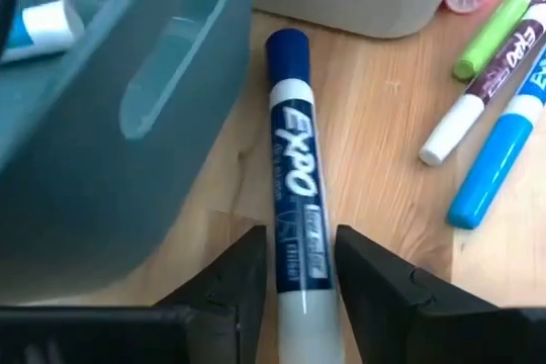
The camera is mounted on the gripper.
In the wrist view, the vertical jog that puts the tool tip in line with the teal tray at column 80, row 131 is 43mm up.
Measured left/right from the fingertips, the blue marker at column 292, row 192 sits 4mm left.
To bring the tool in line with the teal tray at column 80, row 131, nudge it left.
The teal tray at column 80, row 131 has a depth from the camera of 64mm.
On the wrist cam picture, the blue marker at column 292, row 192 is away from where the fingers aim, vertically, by 19mm up.
